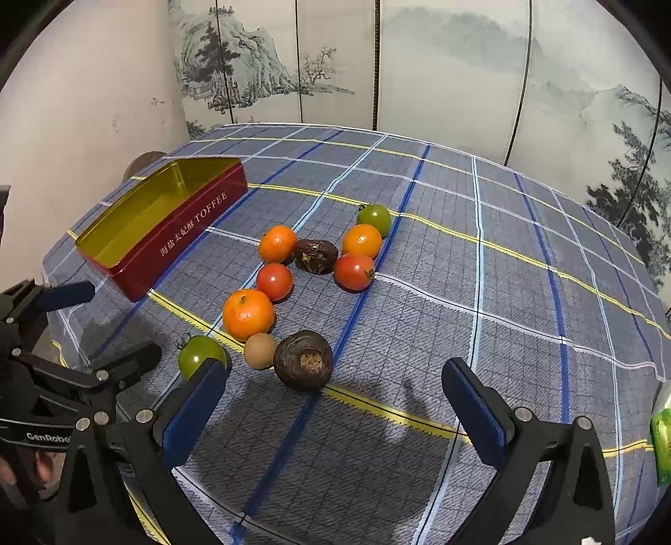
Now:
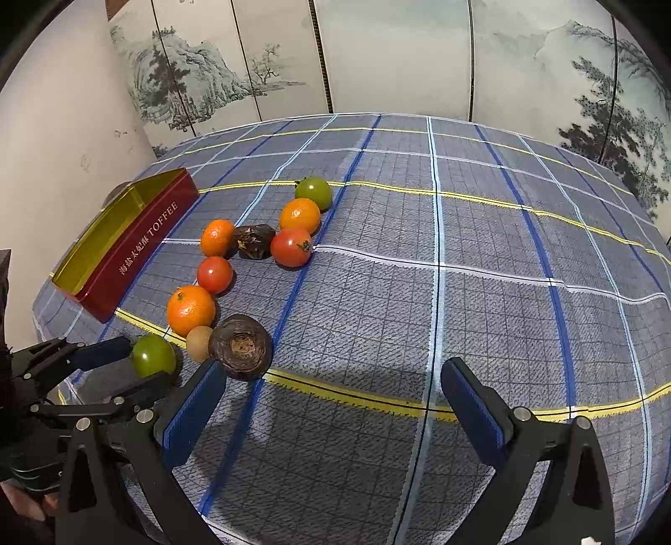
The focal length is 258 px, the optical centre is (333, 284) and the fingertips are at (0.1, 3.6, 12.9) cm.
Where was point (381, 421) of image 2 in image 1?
[421, 440]
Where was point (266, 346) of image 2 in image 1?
[330, 363]
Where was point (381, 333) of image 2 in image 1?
[427, 365]
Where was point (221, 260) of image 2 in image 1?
[283, 268]
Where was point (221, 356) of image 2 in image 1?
[290, 369]
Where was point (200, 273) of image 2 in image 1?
[260, 277]
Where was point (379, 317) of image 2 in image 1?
[426, 350]
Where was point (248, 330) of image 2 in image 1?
[318, 347]
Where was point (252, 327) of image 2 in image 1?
[321, 344]
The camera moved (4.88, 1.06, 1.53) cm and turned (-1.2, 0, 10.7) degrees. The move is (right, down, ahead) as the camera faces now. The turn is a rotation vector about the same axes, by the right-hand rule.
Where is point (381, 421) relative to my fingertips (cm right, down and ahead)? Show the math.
Same point in image 1: (421, 440)
Lens distortion: too large to triangulate
Depth by eye ≈ 12.7 cm
Right of the camera ≈ 2.7 cm
Down from the camera ≈ 7.6 cm
From the fingertips = (right, down, depth) - fingertips = (2.7, 7.6, 12.7) - (0.1, 3.6, 12.9) = (2.6, 4.0, -0.2) cm
If I closed now, would that point be between the fingertips? no
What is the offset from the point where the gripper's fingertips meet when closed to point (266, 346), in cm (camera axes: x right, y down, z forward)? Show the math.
Same point in image 1: (330, 363)
Lens distortion: small
Corrected for the turn = (330, 363) rotated by (1.2, 0, -10.7) degrees = (344, 356)
Shift in x = 344 - 266 = 78 px
Pixels from centre = 344 - 333 = 11 px
Depth = (focal length · move right - pixels from centre · move ahead) / shift = (258 · 4.88 - 11 · 1.53) / 78 = (1259.04 - 16.83) / 78 = 1242.21 / 78 = 15.9 cm
Right of the camera ≈ -4.3 cm
Down from the camera ≈ 4.0 cm
From the fingertips = (right, down, depth) - fingertips = (-4.3, 4.0, 15.9) - (0.1, 3.6, 12.9) = (-4.4, 0.4, 3.0) cm
If I closed now, would that point be between the fingertips? no
